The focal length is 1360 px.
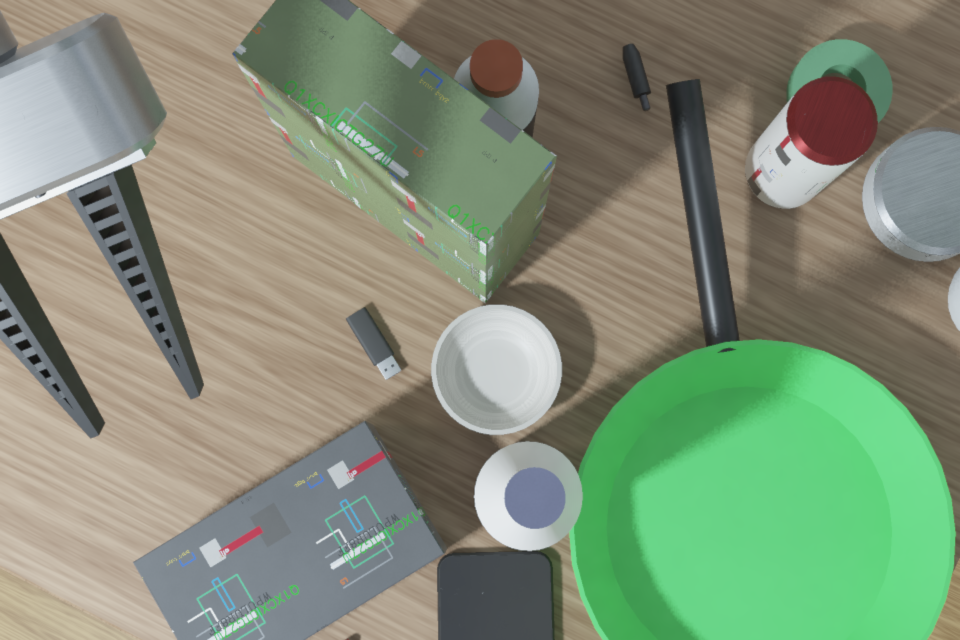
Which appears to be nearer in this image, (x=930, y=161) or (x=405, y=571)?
(x=405, y=571)

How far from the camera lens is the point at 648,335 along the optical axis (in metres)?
0.903

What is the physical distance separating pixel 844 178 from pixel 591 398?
227 mm

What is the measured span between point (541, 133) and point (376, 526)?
0.288 meters

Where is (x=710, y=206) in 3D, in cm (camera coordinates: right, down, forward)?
(14.5, -7.1, 85.2)

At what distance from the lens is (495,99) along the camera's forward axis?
0.776 m

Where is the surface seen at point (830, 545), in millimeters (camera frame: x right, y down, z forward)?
(228, 147, 883)

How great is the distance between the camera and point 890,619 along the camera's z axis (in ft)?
2.828

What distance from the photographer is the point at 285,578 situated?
2.706 ft

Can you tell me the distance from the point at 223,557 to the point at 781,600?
357 millimetres

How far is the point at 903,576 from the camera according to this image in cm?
86.8

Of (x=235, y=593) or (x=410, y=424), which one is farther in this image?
(x=410, y=424)

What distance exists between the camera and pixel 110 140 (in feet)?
1.751

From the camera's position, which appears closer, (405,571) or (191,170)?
(405,571)

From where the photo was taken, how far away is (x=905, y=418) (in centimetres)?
85.3

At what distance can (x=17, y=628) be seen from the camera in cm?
156.5
